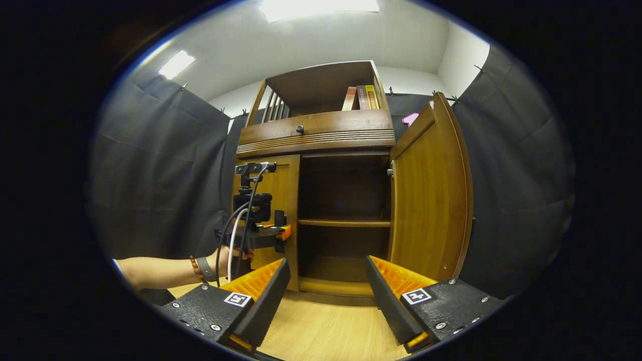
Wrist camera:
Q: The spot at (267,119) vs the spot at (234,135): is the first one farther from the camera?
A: No
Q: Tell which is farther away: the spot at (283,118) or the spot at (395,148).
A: spot at (283,118)
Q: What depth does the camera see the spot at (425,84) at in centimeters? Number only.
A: 92
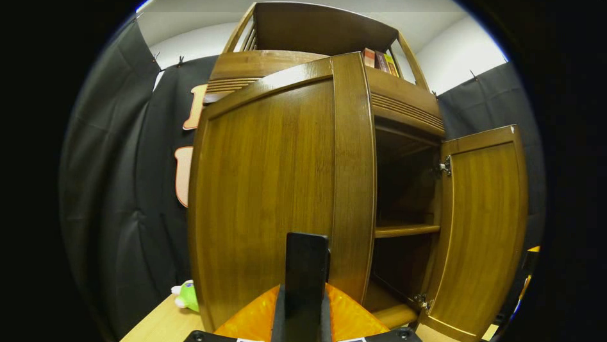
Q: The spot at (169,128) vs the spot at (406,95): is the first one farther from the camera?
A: Yes
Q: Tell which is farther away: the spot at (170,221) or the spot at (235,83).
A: spot at (170,221)
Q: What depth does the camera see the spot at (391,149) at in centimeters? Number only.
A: 50
